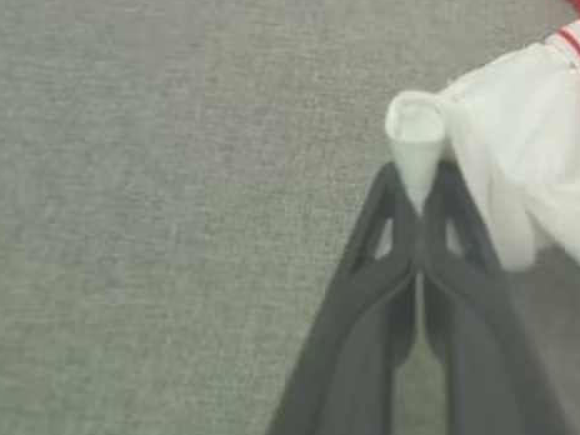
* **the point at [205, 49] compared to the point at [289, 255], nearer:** The point at [289, 255]
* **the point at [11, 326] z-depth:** 161 millimeters
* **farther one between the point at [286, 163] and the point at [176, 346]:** The point at [286, 163]
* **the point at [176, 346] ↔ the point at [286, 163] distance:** 59 millimeters
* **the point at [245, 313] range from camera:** 158 millimeters
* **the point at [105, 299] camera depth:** 163 millimeters
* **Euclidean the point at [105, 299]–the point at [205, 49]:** 95 millimeters
